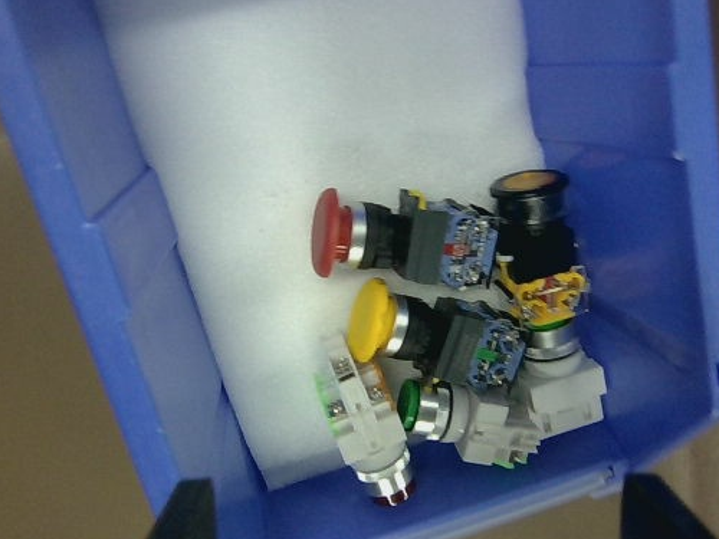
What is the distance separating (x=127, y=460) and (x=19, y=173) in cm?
15.5

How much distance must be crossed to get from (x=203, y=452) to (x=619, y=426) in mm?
186

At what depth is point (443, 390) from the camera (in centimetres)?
30.3

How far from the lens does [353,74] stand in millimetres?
285

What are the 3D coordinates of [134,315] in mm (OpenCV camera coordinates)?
(-67, 14, 198)

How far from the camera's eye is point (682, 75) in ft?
0.650

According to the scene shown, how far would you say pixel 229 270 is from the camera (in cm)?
29.9

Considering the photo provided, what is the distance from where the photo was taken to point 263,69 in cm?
27.7

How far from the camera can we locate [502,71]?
0.298 metres

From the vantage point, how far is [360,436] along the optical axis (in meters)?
0.294

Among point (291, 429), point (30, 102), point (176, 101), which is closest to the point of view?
point (30, 102)

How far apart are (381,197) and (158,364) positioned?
130 mm

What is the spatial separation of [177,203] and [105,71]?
6.1 centimetres

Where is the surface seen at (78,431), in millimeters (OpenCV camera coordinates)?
(-143, 83, 343)

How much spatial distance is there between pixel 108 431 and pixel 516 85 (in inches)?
10.44

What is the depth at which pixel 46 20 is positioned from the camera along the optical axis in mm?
192

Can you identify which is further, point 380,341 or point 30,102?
point 380,341

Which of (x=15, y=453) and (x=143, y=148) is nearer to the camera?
(x=143, y=148)

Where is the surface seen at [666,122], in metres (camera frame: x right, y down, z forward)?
(0.097, -0.047, 0.208)

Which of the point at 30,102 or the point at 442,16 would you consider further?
the point at 442,16

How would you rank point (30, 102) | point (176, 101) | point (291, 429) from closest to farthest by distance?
point (30, 102) < point (176, 101) < point (291, 429)

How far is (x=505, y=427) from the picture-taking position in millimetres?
302

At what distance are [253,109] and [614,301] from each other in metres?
0.173
